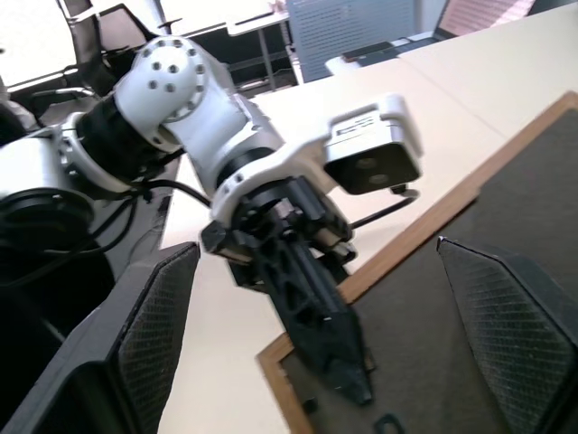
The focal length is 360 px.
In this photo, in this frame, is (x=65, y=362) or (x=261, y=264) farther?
(x=261, y=264)

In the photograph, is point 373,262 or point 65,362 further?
point 373,262

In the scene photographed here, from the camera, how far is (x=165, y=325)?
75 mm

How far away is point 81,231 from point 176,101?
12.5cm

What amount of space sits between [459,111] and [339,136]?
33.0cm

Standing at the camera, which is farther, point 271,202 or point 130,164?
point 130,164

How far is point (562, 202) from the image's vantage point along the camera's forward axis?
115 mm

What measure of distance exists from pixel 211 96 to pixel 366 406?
0.18m

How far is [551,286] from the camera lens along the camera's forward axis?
0.07 metres

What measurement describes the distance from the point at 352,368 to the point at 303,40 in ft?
4.12

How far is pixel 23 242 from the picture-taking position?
24.4 centimetres

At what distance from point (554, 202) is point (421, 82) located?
452 mm

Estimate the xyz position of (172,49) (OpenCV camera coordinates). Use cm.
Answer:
(-6.8, -10.1, 21.3)

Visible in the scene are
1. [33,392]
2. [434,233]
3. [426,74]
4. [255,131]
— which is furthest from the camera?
[426,74]

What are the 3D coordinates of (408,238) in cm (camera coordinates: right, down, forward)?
(4.7, 0.8, 13.7)

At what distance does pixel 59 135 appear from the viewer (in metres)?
0.24

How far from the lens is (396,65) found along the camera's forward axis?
58.7cm

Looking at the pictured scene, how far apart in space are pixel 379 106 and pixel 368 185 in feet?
0.14

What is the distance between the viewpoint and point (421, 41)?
95.1cm

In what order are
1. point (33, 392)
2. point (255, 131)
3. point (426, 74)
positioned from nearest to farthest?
point (33, 392)
point (255, 131)
point (426, 74)

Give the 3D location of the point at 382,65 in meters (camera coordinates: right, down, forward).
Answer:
(0.166, -0.258, 0.604)

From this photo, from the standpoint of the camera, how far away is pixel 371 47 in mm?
1023

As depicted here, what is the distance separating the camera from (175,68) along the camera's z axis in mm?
212
